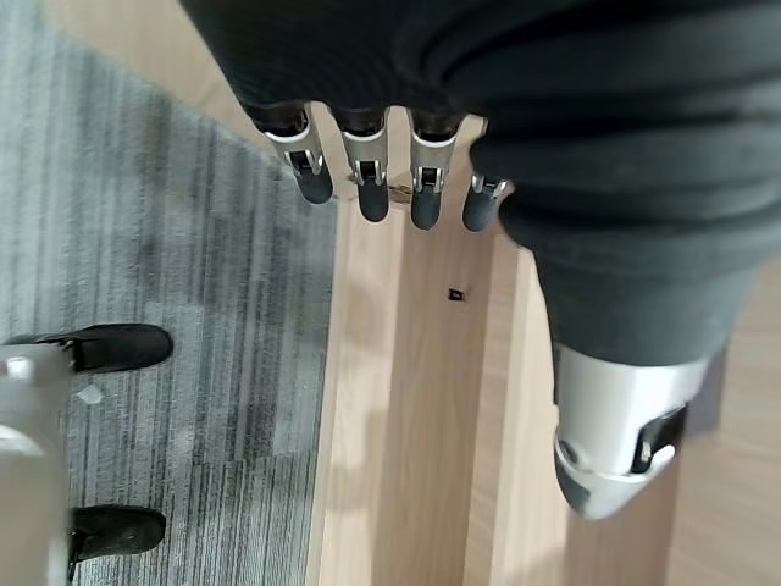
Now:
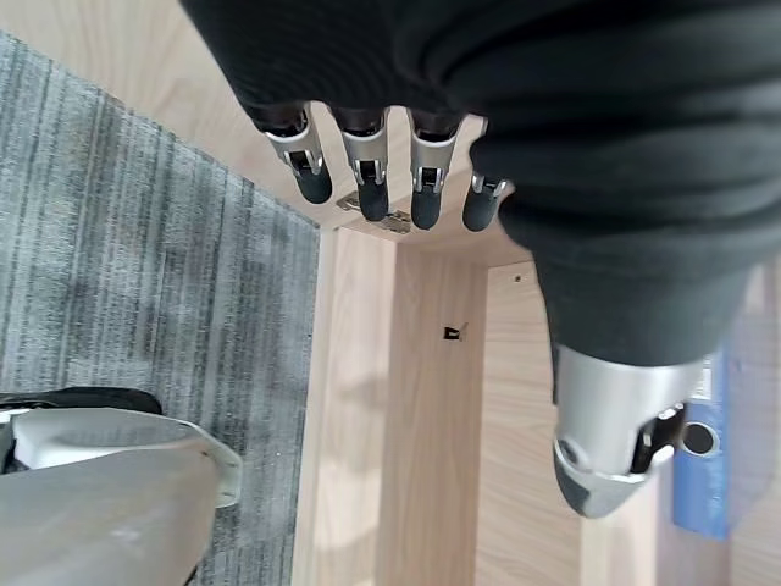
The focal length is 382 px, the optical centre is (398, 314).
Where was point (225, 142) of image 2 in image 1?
hidden
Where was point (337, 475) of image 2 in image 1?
[351, 406]
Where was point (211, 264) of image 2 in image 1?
[248, 229]
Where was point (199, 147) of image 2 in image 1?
[235, 130]
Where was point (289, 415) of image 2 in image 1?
[313, 357]
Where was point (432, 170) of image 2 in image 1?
on the gripper
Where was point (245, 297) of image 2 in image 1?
[276, 257]
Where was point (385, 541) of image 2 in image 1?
[390, 463]
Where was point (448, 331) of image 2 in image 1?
[452, 292]
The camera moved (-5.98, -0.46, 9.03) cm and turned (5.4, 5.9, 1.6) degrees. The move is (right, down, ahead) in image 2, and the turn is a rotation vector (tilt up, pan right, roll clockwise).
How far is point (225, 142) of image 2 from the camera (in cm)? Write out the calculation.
Same point in image 1: hidden, so can't triangulate
Estimated depth ~ 45.1 cm
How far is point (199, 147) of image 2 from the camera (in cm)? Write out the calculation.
Same point in image 1: (235, 130)
Lens distortion: small
Without the rotation = (235, 130) rotated by (-5.4, -5.9, -1.6) degrees = (189, 170)
Shift in y = 170 - 147 = 23 px
Pixels from centre = 170 - 314 = -144 px
Depth = (focal length * move down - pixels from centre * move ahead) / shift = (382 * (-0.46) - (-144) * 9.03) / 23 = (-175.72 - (-1300.32)) / 23 = 1124.6 / 23 = 48.9 cm
